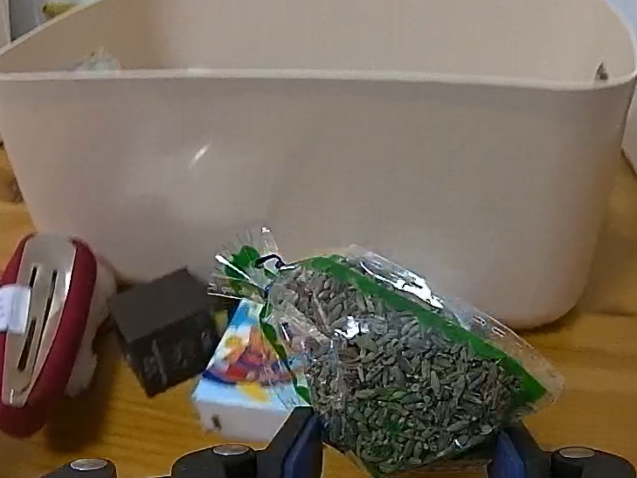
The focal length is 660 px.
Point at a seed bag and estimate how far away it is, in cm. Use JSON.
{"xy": [404, 371], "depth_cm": 12.1}
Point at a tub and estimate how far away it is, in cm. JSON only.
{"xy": [438, 123], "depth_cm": 21.6}
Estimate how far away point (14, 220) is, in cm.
36.8
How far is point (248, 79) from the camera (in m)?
0.211
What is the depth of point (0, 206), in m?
0.382
